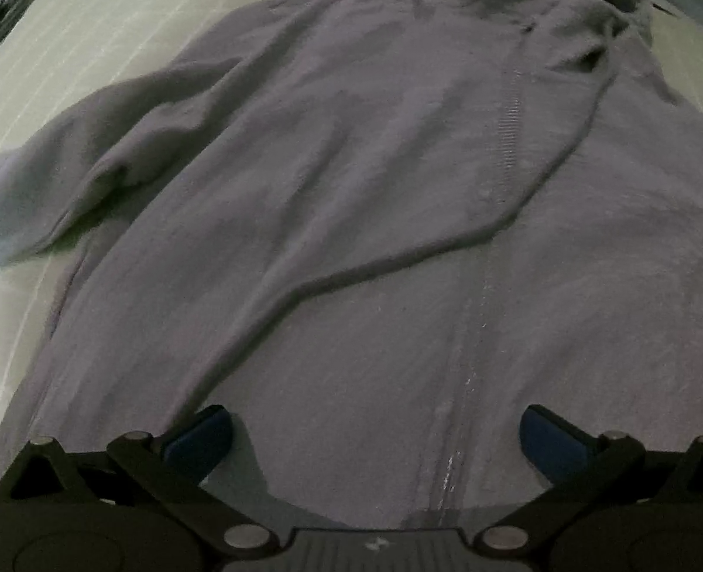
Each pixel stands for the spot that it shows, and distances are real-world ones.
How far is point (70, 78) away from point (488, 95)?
0.283m

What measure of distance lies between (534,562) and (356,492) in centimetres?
9.5

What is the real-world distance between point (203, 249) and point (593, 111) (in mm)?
219

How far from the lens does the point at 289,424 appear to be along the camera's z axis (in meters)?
0.150

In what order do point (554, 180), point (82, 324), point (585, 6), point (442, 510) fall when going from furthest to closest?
1. point (585, 6)
2. point (554, 180)
3. point (82, 324)
4. point (442, 510)

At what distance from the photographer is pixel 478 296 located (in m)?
0.171

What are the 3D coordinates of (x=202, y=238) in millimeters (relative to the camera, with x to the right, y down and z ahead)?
(-62, -20, 177)

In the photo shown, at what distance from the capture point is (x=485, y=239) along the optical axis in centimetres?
18.1

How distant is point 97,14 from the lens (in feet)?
0.924

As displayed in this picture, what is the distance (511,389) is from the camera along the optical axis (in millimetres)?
156

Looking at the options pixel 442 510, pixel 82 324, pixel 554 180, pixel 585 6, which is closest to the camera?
pixel 442 510

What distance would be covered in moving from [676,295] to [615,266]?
0.038 meters

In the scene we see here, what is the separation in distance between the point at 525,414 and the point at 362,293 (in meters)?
0.076

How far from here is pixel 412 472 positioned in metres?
0.143

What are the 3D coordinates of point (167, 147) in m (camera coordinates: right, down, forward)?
(-0.086, -0.065, 0.186)

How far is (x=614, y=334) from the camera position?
165mm

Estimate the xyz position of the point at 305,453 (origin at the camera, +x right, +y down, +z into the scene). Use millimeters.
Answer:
(-17, 59, 146)

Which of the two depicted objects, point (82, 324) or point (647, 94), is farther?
point (647, 94)

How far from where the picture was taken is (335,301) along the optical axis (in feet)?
0.555

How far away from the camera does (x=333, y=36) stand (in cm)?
23.3

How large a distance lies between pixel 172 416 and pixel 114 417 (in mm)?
27
